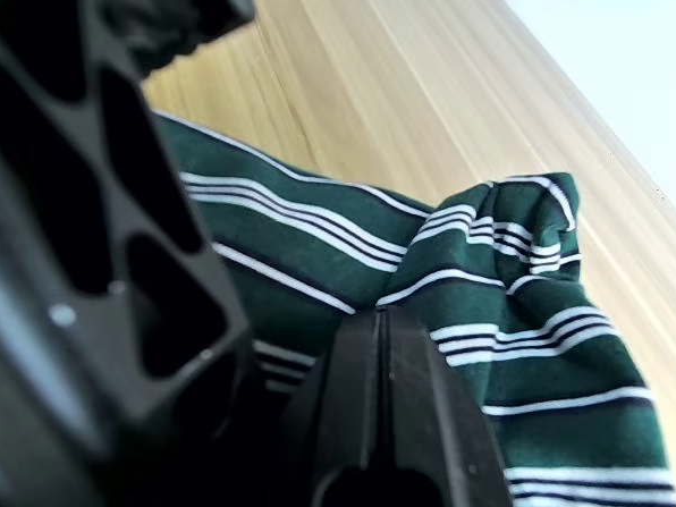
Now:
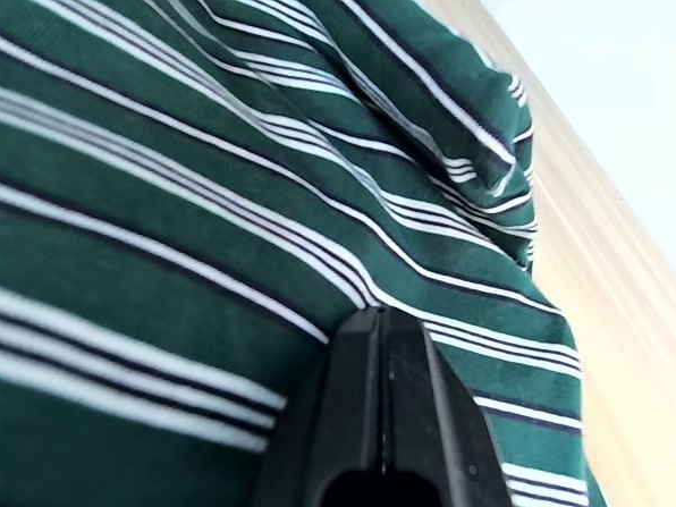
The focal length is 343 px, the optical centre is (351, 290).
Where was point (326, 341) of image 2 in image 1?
on the gripper
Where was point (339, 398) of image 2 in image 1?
on the gripper
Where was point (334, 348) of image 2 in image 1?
on the gripper
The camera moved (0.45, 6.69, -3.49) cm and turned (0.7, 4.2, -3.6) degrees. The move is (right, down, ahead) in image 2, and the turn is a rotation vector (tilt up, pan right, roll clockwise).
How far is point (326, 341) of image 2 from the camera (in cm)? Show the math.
In image 1: it moves with the camera, so can't triangulate
Estimated depth ≈ 8.7 cm
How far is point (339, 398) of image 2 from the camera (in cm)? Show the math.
In image 1: it moves with the camera, so can't triangulate
Estimated depth ≈ 6.4 cm
